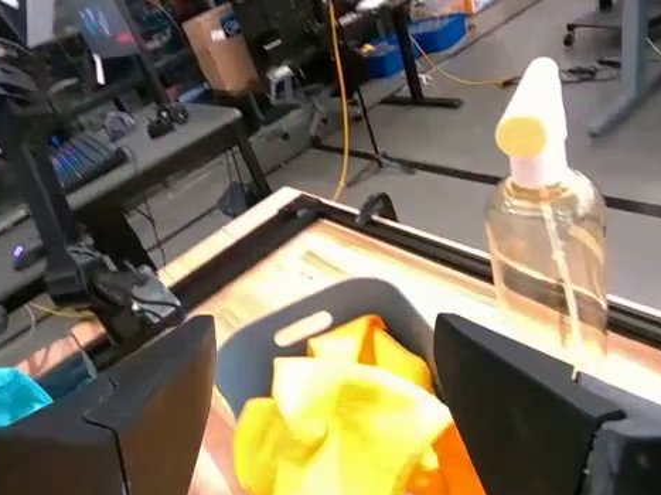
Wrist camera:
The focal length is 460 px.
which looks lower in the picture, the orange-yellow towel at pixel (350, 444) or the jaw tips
The orange-yellow towel at pixel (350, 444).
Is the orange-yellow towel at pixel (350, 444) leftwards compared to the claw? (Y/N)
N.
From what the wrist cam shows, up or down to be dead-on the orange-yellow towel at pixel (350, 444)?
Down.
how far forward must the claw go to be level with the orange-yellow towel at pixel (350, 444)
~144 mm.
